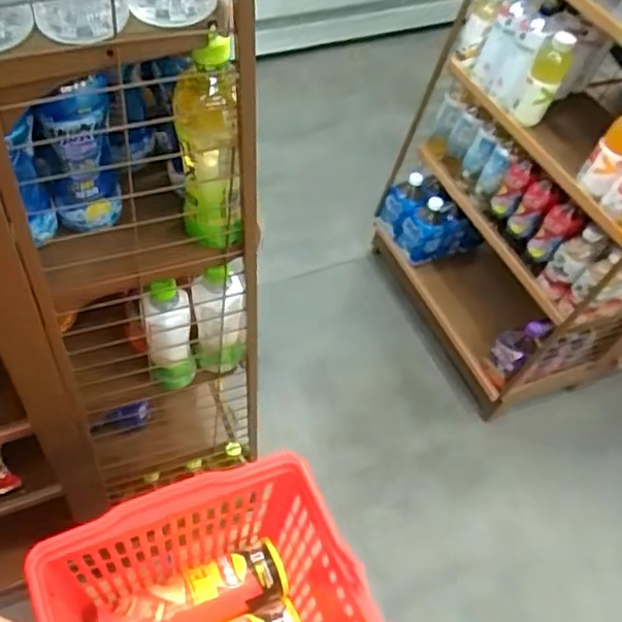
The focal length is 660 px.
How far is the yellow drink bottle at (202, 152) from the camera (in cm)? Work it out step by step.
Opposite edges: (212, 29), (219, 249)
True span ≈ 20.0 cm
Span in pixels = sqrt((219 - 212)^2 + (249 - 29)^2) = 220 px
Distance from the camera = focal length * true span / span in pixels = 660 * 20.0 / 220 = 60.0 cm
